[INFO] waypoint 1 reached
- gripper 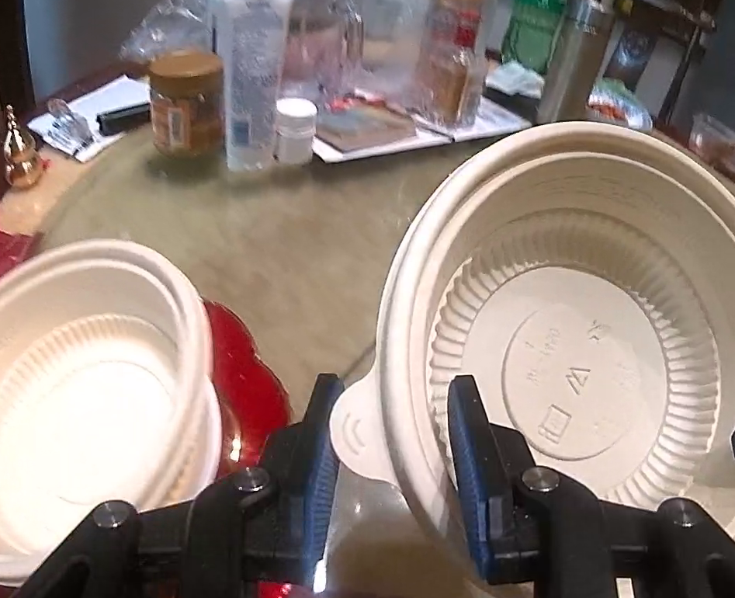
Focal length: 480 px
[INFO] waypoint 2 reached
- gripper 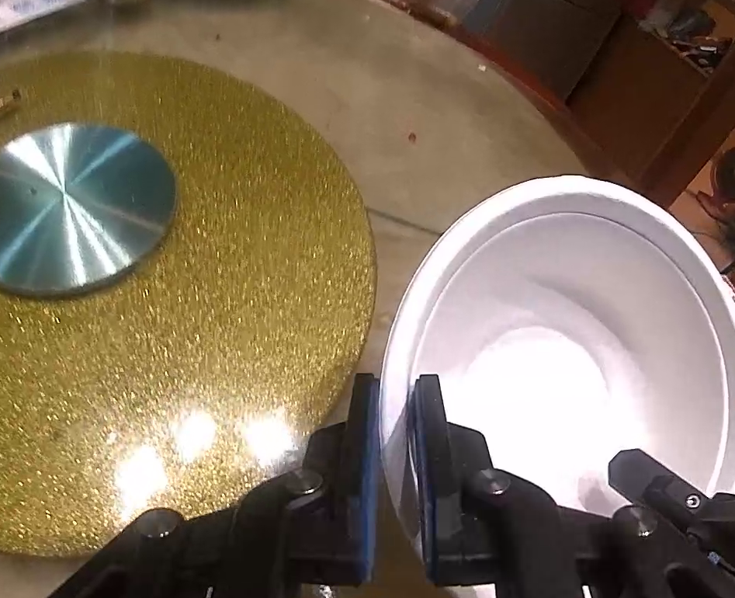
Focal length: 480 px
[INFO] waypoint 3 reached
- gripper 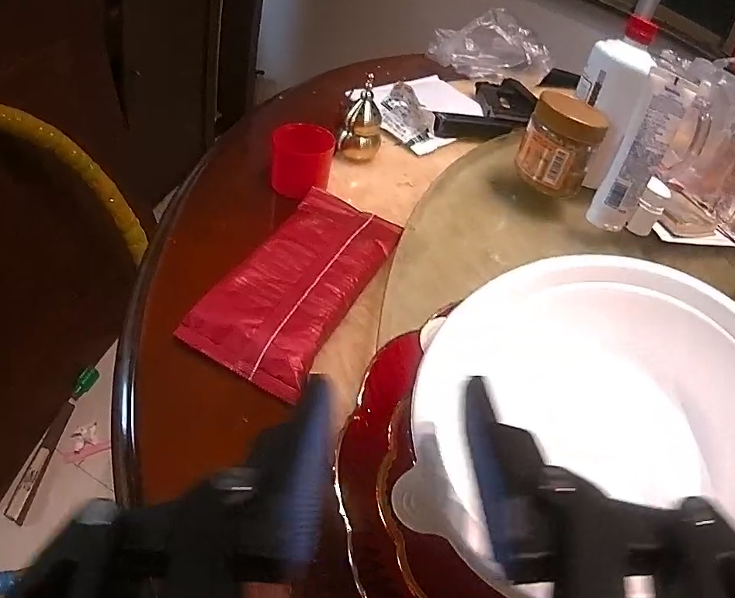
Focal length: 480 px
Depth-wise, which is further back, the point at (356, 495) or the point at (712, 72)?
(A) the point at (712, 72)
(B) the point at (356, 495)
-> (A)
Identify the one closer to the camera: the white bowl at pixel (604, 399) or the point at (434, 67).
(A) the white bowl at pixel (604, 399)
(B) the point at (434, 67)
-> (A)
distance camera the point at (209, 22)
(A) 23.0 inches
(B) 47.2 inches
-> (B)
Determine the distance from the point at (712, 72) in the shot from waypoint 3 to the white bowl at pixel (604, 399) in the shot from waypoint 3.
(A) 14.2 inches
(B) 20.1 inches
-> (B)
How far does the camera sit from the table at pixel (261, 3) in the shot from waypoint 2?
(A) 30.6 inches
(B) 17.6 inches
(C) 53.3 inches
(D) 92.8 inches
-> (B)
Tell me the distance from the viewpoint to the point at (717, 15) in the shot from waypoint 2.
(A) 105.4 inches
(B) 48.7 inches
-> (B)
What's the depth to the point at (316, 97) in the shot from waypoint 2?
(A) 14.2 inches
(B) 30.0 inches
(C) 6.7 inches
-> (A)
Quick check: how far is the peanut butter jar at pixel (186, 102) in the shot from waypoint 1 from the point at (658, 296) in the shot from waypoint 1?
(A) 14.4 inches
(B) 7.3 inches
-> (A)
